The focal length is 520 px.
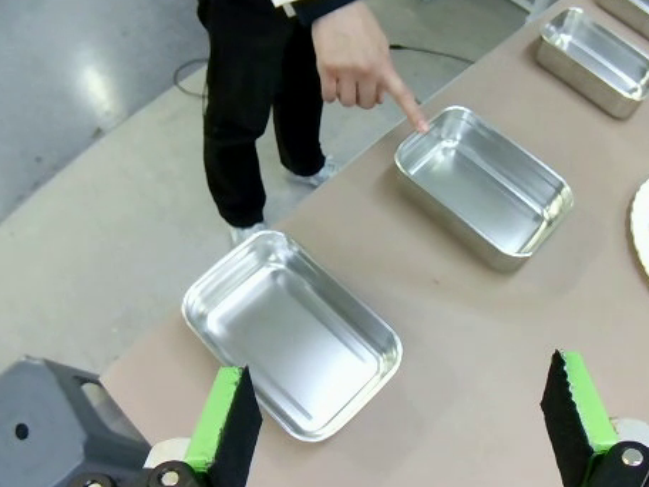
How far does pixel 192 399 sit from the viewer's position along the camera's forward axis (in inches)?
18.43

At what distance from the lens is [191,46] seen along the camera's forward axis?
1978 millimetres

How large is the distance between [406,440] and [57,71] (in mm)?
2134

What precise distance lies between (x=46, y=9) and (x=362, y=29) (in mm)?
2378

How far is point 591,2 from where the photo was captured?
0.783 metres

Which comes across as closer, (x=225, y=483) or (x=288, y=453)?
(x=225, y=483)

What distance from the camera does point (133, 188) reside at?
5.495 feet

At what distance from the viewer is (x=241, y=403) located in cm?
13.2

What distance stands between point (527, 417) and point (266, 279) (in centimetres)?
29.7

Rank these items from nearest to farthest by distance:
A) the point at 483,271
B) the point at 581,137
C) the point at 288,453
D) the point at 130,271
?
the point at 288,453 → the point at 483,271 → the point at 581,137 → the point at 130,271

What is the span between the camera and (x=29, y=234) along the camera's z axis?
1596mm

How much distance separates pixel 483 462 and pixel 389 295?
0.193 m

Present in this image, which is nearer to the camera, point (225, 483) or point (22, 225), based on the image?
point (225, 483)

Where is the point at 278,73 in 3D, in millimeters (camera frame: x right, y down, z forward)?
(-98, -348, 1017)

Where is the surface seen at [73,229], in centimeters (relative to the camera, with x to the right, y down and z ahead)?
(-85.0, -4.3, 160.4)

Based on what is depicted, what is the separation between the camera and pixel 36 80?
1.921 meters

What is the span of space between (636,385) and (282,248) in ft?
1.339

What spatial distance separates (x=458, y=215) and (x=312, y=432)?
256 millimetres

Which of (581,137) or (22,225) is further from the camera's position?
(22,225)

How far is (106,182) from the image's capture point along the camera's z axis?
168.5 cm

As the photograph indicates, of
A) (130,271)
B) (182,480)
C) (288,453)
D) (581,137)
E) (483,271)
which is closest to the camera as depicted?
(182,480)

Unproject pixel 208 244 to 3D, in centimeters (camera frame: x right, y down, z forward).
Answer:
(-36.2, 0.3, 158.3)

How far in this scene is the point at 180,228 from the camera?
1.609 metres
